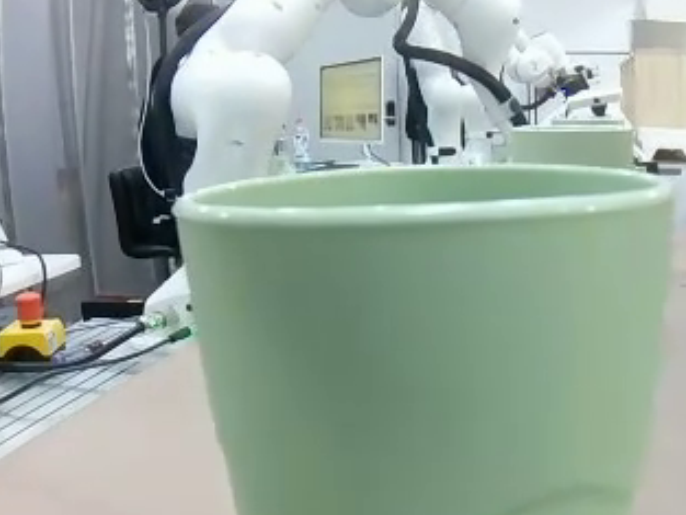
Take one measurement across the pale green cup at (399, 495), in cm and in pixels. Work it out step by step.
Actual size: about 7.0 cm
Edge pixels: (235, 495), (632, 495)
Size in pixels = 632 - 235 = 397 px
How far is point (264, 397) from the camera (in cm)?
11.9
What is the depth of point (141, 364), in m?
1.011
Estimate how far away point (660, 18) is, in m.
5.532
